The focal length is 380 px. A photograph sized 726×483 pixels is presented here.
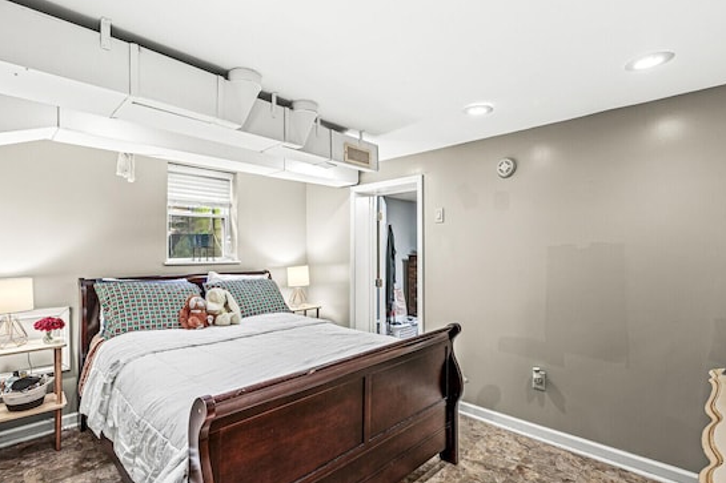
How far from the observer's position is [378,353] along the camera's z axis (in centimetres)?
206

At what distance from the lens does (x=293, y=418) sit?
64.4 inches

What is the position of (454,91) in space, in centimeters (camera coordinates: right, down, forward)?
(57, -92, 241)

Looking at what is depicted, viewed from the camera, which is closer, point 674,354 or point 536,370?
point 674,354

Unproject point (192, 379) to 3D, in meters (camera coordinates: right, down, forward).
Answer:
(-0.88, 0.72, 1.95)

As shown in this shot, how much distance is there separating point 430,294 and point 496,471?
5.19 feet

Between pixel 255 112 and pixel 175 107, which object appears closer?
pixel 175 107

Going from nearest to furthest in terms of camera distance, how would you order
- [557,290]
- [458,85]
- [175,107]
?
[175,107] → [458,85] → [557,290]

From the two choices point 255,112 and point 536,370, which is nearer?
point 255,112

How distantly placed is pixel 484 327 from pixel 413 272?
254 cm

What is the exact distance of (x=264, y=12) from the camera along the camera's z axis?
64.1 inches

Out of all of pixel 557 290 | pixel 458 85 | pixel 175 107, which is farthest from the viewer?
pixel 557 290

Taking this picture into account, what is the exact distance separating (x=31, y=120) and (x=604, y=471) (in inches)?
163

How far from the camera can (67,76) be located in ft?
5.34

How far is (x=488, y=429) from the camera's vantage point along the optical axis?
314 centimetres

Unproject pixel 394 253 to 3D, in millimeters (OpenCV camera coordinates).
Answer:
(419, 164, 5069)

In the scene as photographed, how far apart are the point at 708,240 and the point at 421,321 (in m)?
2.20

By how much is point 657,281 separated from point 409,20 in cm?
224

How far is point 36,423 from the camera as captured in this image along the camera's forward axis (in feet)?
9.35

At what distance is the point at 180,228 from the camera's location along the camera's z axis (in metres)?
3.92

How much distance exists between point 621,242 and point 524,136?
1088mm

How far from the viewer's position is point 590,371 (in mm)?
2747

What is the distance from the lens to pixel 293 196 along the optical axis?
15.7ft
